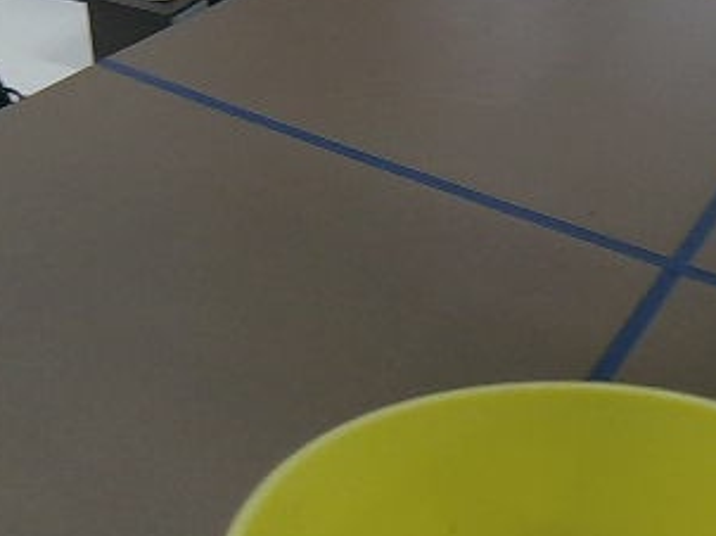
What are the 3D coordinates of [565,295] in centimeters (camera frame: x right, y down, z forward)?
(10.2, 1.3, 53.5)

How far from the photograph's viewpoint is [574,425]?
0.484 feet

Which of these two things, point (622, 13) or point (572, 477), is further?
point (622, 13)

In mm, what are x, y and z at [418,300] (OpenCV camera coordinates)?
(29, 15, 531)

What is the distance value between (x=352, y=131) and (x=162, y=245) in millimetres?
151

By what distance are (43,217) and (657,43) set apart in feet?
1.445

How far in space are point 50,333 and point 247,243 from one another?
0.352ft

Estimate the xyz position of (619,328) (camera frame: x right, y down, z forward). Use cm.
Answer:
(12.5, 2.9, 51.5)

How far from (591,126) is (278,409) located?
12.02 inches

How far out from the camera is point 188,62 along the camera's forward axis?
2.383ft

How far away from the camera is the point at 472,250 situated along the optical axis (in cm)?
56.5

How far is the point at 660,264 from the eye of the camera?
556 millimetres

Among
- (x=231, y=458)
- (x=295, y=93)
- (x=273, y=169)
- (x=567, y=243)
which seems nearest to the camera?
(x=231, y=458)

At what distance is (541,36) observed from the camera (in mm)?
773

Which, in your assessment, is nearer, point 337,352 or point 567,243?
point 337,352

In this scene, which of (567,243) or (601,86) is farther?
(601,86)

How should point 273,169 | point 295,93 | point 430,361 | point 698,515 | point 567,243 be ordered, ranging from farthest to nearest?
point 295,93
point 273,169
point 567,243
point 430,361
point 698,515

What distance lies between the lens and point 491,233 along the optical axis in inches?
22.74

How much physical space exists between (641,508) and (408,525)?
3.1 cm

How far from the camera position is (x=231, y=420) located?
46.6 centimetres

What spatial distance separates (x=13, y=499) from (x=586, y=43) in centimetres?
50.8

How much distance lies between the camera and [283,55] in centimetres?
73.7

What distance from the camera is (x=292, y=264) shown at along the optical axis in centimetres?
55.2
